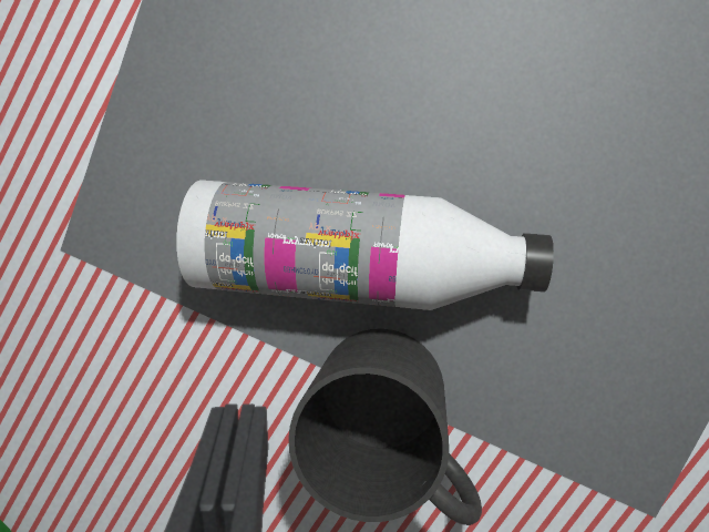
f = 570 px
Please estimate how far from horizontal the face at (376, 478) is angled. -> 90°
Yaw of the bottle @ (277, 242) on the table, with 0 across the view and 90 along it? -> 4°
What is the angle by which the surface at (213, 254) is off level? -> 14°
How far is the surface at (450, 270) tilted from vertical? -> 63°
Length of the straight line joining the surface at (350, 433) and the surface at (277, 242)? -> 13.8 cm
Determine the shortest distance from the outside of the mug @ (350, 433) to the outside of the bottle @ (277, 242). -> 2.0 cm
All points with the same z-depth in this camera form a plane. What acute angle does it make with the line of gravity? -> 80°
